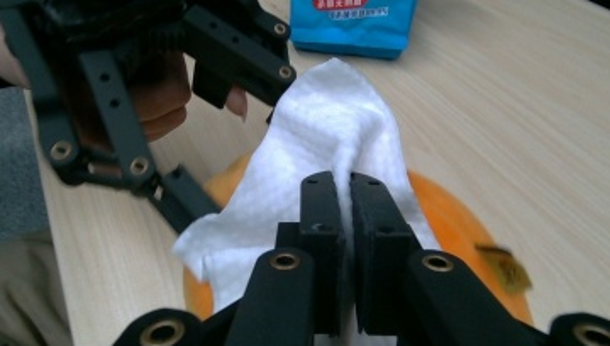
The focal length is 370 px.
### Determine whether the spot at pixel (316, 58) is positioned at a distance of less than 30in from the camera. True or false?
true

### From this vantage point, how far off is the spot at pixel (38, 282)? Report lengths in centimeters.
around 29.2cm

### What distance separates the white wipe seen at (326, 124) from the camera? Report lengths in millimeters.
around 133mm

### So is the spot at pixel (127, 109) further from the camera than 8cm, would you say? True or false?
true

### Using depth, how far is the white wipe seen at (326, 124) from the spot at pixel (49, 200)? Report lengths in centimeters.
around 21.4cm

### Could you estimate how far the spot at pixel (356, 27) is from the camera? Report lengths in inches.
around 13.0in

